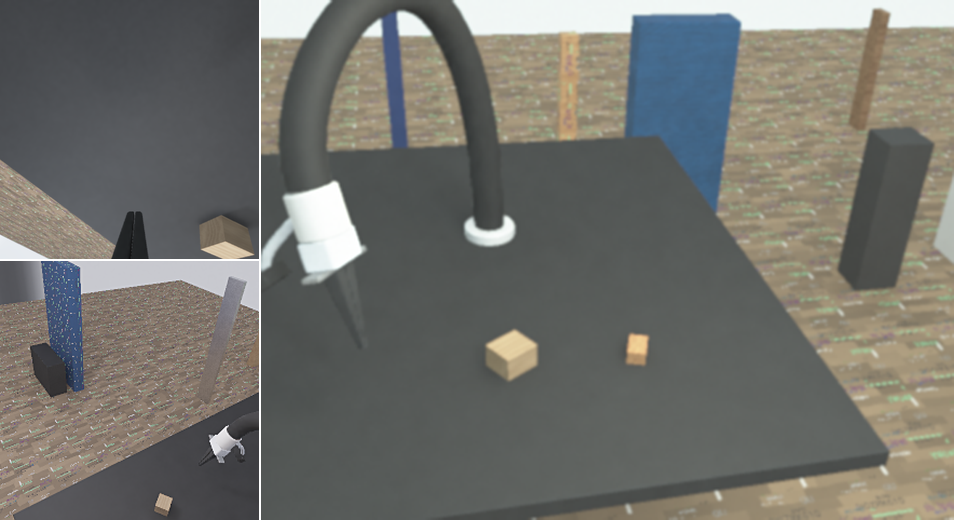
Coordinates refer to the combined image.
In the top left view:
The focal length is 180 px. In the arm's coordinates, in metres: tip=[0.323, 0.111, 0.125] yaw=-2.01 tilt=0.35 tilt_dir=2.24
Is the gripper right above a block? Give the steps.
Block: pixel (225, 239)
Going straight down, the gripper lands at: (151, 143)
Error right in the image ~ 0.110 m
Error up in the image ~ -0.131 m
Image right, in the arm's axes = (cos(yaw), sin(yaw)) = (cos(-2.01), sin(-2.01)) = (-0.425, -0.905)
Image up, in the arm's axes = (-sin(yaw), cos(yaw)) = (0.905, -0.425)
Move = error right * image right + error up * image up = 0.110 * (-0.425, -0.905) + (-0.131) * (0.905, -0.425) = (-0.165, -0.044) m
Goal = tip + move = (0.323, 0.111) + (-0.165, -0.044) = (0.158, 0.067) m
Length of the move = sqrt((-0.165)**2 + (-0.044)**2) = 0.171 m
Lined up (within 0.02 m)? 0.171 >= 0.02, so no
